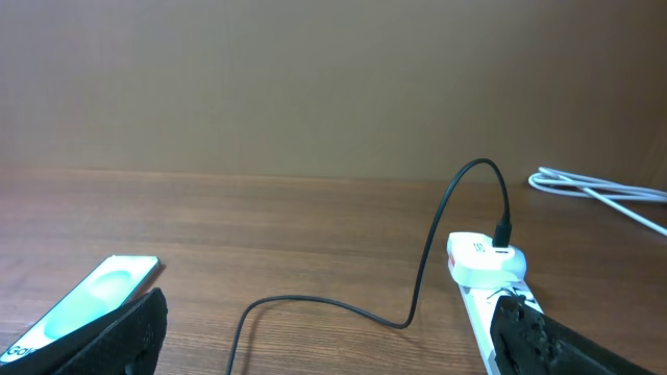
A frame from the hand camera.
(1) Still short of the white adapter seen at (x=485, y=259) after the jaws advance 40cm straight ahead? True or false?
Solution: false
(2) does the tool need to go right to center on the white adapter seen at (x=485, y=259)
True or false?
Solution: true
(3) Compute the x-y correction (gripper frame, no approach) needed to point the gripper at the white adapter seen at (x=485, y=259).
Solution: right 15.2cm / down 13.4cm
